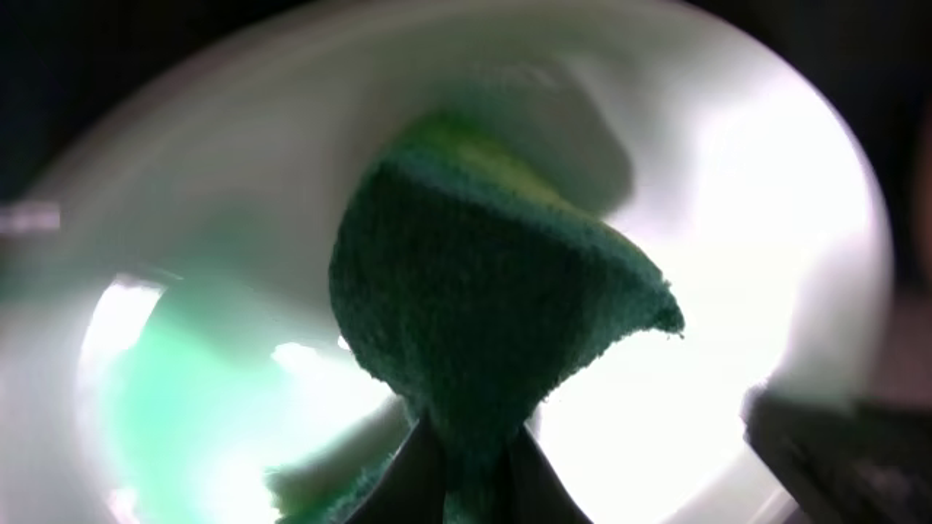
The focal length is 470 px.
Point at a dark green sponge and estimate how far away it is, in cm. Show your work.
Pixel: (490, 286)
Edge pixels: (383, 156), (560, 382)
Span in the image = √((560 − 383)² + (382 − 156)²) = 287 px
True span ≈ 5.3 cm
Depth = focal length × true span / span in the image = 470 × 5.3 / 287 = 8.7 cm
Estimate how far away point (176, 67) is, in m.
0.07
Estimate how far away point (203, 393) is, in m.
0.10
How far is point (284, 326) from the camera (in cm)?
10.2
